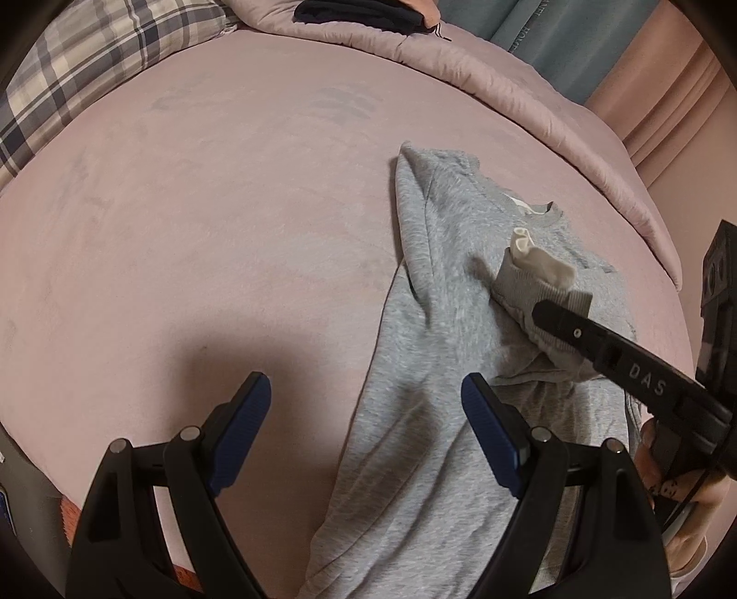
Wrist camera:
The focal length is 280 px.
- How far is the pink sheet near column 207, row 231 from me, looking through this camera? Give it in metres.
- 0.170 m from the camera.
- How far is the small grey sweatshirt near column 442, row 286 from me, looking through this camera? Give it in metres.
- 0.187 m from the camera.
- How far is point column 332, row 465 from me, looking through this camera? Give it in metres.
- 0.134 m from the camera.
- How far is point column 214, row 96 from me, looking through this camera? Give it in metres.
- 0.239 m from the camera.
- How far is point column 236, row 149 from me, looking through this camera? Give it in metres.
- 0.210 m from the camera.
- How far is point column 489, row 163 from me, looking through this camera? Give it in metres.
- 0.326 m from the camera.
